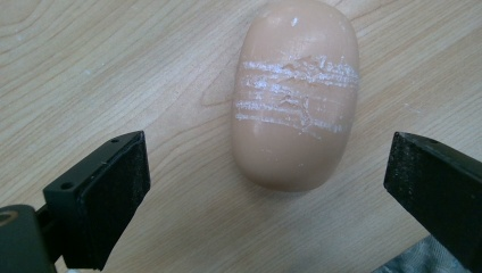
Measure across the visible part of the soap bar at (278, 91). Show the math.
Actual size ≈ 5.6 cm
Edges: (235, 84), (356, 105)
Size in pixels = √((356 − 235)² + (105 − 84)²) = 123 px
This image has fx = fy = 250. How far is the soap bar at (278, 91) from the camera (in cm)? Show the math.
Distance from the camera = focal length × actual size / size in pixels = 250 × 5.6 / 123 = 11.4 cm
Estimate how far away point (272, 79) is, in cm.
10.8
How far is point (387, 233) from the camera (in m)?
0.136
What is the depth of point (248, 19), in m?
0.133
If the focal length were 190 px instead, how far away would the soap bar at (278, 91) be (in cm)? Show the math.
Distance from the camera = focal length × actual size / size in pixels = 190 × 5.6 / 123 = 8.7 cm
